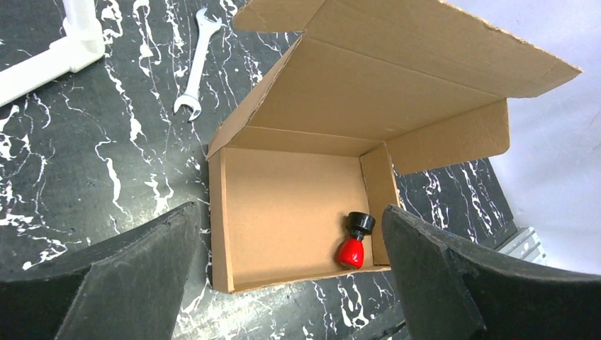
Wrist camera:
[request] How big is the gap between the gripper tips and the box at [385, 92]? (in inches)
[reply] 7.3
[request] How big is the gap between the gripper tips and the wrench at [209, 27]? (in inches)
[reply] 15.4
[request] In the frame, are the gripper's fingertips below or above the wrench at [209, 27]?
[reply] below
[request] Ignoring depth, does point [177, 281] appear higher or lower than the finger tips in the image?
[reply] lower
